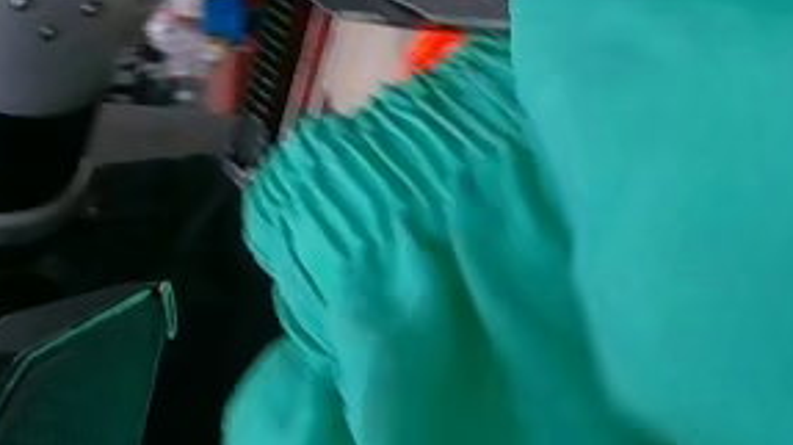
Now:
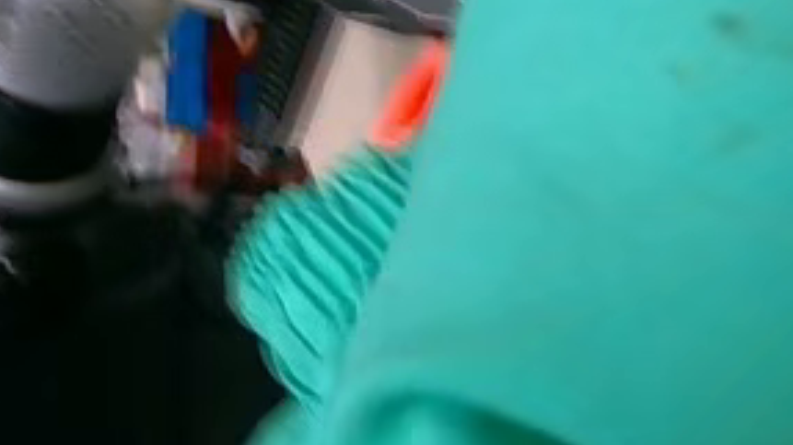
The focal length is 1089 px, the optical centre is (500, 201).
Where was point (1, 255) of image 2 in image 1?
out of view
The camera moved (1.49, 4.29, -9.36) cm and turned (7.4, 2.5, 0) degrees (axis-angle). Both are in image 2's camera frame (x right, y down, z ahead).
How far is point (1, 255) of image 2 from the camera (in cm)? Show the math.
In image 1: out of view, so can't triangulate
Estimated depth ≈ 36.3 cm
